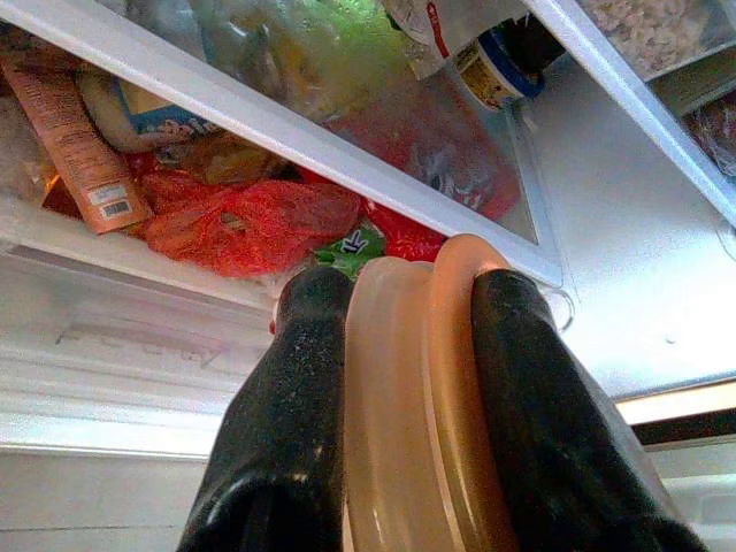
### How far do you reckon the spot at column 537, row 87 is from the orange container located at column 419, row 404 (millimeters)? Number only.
539

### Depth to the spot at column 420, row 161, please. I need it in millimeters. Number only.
467

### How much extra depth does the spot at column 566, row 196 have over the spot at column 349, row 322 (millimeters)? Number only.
395

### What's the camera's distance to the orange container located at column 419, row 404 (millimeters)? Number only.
74

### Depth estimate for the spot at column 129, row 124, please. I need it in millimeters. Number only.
380

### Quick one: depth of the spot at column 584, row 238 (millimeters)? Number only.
462

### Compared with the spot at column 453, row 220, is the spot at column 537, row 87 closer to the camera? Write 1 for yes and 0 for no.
0

